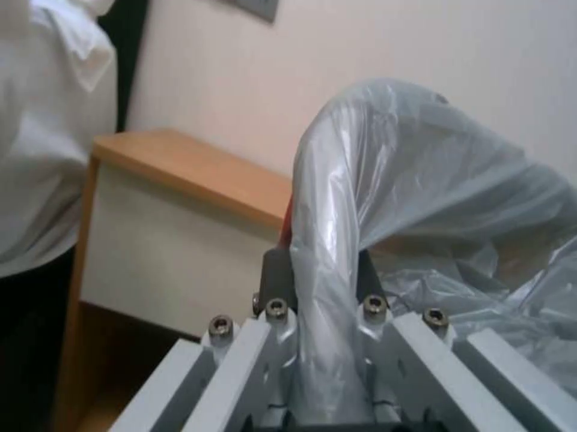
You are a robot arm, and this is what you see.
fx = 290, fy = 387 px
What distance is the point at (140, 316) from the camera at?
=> 41 centimetres
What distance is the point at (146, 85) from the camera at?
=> 65 centimetres
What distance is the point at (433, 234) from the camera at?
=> 17 centimetres
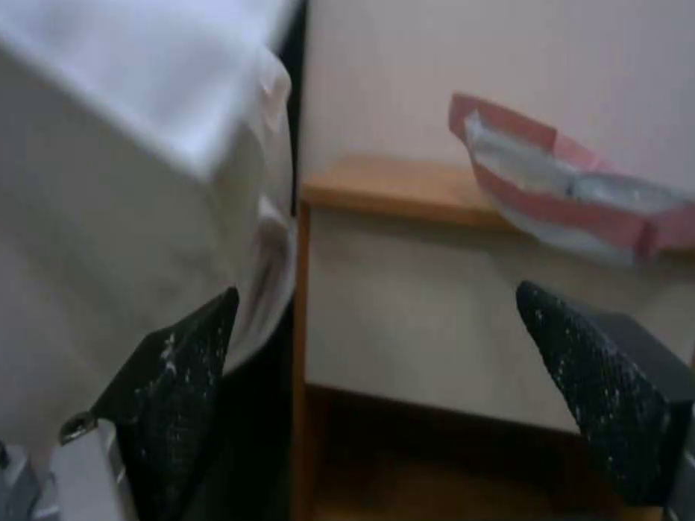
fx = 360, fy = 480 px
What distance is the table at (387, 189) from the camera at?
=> 37 centimetres
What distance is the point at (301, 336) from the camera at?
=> 40 centimetres
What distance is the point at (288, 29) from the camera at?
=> 60 centimetres
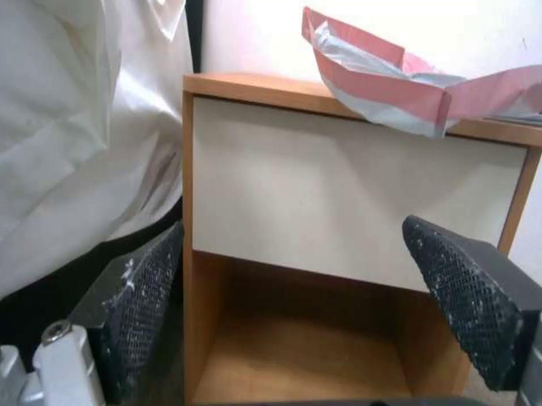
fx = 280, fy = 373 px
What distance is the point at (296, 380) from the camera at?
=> 51 centimetres
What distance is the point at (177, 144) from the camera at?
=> 47 centimetres
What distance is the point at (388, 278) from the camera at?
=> 36 centimetres
